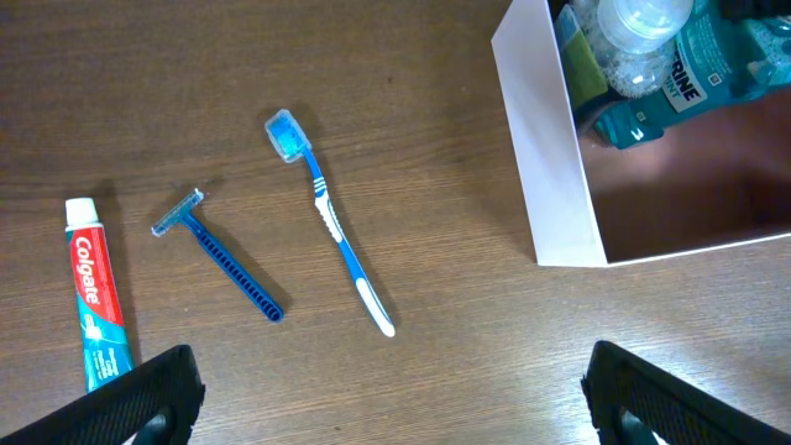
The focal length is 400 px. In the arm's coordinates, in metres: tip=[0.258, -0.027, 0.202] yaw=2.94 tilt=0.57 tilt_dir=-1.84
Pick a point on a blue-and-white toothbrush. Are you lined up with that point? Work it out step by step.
Blue-and-white toothbrush: pixel (287, 135)
Spot straight below the gripper: (383, 299)
Error right in the image ≈ -0.074 m
Error up in the image ≈ 0.123 m
Image right, in the arm's axes = (cos(yaw), sin(yaw)) = (cos(2.94), sin(2.94)) = (-0.980, 0.200)
Image up, in the arm's axes = (-sin(yaw), cos(yaw)) = (-0.200, -0.980)
Move = error right · image right + error up · image up = -0.074 · (-0.980, 0.200) + 0.123 · (-0.200, -0.980) = (0.048, -0.135) m
Goal = tip + move = (0.258, -0.027) + (0.048, -0.135) = (0.306, -0.162) m
Distance to move = √(0.048² + (-0.135)²) = 0.143 m
Lined up (within 0.02 m)? 0.143 ≥ 0.02, so no
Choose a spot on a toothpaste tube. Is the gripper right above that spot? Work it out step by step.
Toothpaste tube: pixel (105, 344)
Spot straight below the gripper: (383, 299)
Error right in the image ≈ -0.197 m
Error up in the image ≈ -0.031 m
Image right, in the arm's axes = (cos(yaw), sin(yaw)) = (cos(2.94), sin(2.94)) = (-0.980, 0.200)
Image up, in the arm's axes = (-sin(yaw), cos(yaw)) = (-0.200, -0.980)
Move = error right · image right + error up · image up = -0.197 · (-0.980, 0.200) + (-0.031) · (-0.200, -0.980) = (0.199, -0.009) m
Goal = tip + move = (0.258, -0.027) + (0.199, -0.009) = (0.457, -0.036) m
Distance to move = √(0.199² + (-0.009)²) = 0.199 m
Lined up (within 0.02 m)? 0.199 ≥ 0.02, so no
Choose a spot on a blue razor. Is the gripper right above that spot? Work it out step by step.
Blue razor: pixel (179, 215)
Spot straight below the gripper: (383, 299)
Error right in the image ≈ -0.152 m
Error up in the image ≈ 0.061 m
Image right, in the arm's axes = (cos(yaw), sin(yaw)) = (cos(2.94), sin(2.94)) = (-0.980, 0.200)
Image up, in the arm's axes = (-sin(yaw), cos(yaw)) = (-0.200, -0.980)
Move = error right · image right + error up · image up = -0.152 · (-0.980, 0.200) + 0.061 · (-0.200, -0.980) = (0.137, -0.090) m
Goal = tip + move = (0.258, -0.027) + (0.137, -0.090) = (0.395, -0.117) m
Distance to move = √(0.137² + (-0.090)²) = 0.164 m
Lined up (within 0.02 m)? 0.164 ≥ 0.02, so no
